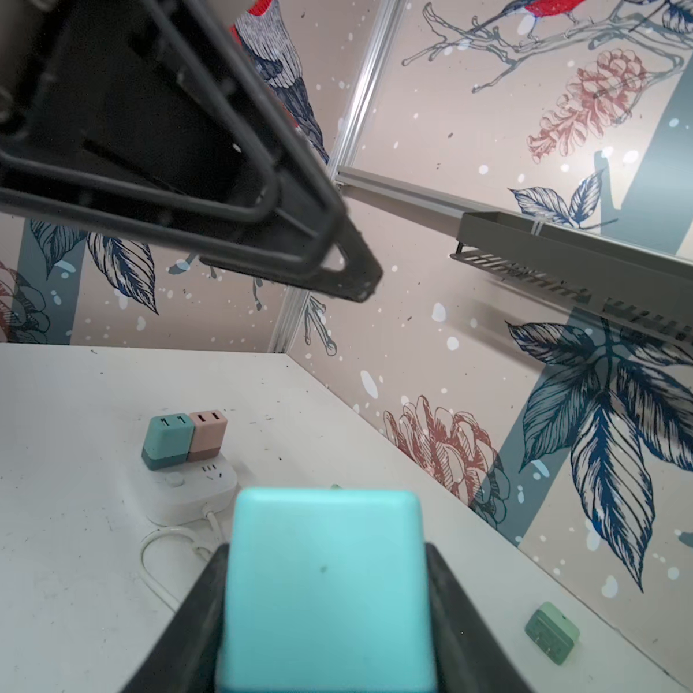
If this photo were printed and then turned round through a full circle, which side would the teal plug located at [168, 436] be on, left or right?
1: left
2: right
1
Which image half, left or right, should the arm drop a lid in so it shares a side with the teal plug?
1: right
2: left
2
